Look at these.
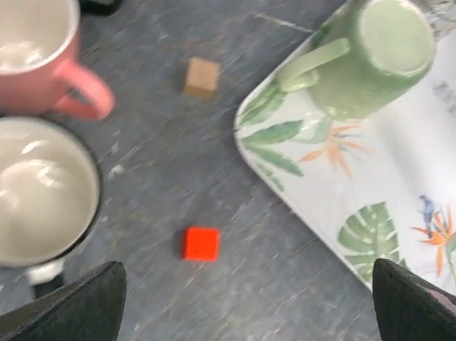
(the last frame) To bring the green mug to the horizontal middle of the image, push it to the left.
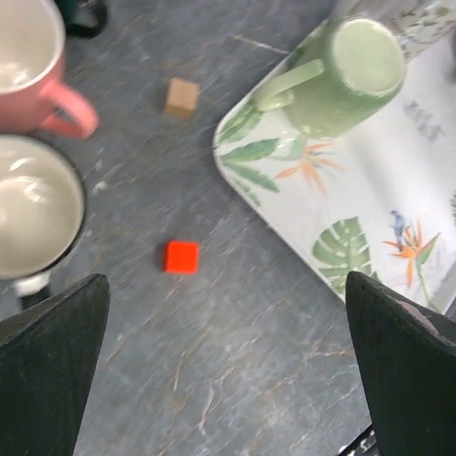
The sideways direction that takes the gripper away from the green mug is left.
